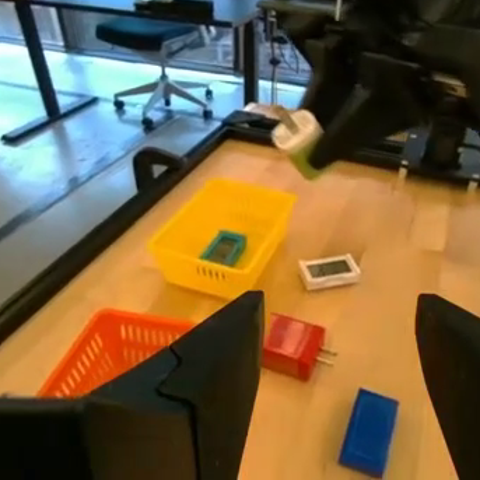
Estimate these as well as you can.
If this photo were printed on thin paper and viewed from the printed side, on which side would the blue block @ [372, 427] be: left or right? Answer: Right
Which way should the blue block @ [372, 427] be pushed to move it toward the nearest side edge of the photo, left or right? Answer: Right
